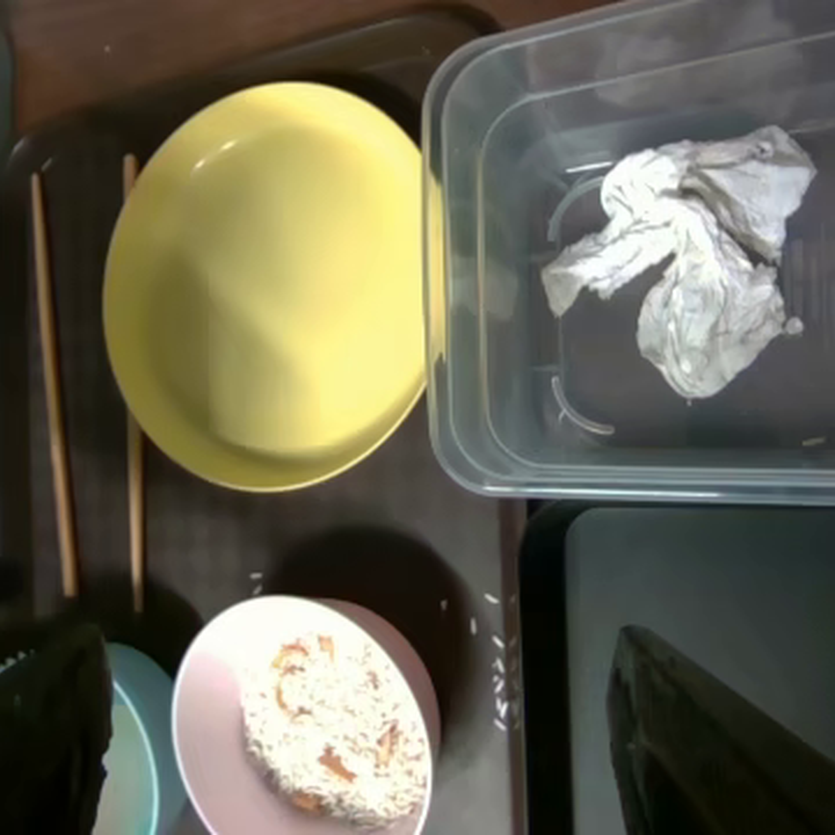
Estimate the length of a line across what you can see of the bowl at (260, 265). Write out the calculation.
Real size ≈ 18.6 cm
Edge pixels: (264, 86), (264, 490)
Size in the image = 490 − 86 = 404 px
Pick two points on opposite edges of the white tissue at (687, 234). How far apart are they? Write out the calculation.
Real size ≈ 7.3 cm
Edge pixels: (607, 180), (783, 300)
Size in the image = √((783 − 607)² + (300 − 180)²) = 213 px
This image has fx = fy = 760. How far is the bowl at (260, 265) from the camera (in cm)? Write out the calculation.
Depth = focal length × real size ÷ size in the image = 760 × 18.6 ÷ 404 = 35.0 cm
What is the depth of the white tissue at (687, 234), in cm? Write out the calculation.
Depth = focal length × real size ÷ size in the image = 760 × 7.3 ÷ 213 = 26.0 cm
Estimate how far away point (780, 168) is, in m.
0.254
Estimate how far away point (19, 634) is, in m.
0.258
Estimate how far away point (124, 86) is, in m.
0.407
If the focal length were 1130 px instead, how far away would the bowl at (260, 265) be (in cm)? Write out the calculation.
Depth = focal length × real size ÷ size in the image = 1130 × 18.6 ÷ 404 = 52.0 cm
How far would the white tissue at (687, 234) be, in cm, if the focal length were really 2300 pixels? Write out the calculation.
Depth = focal length × real size ÷ size in the image = 2300 × 7.3 ÷ 213 = 78.8 cm
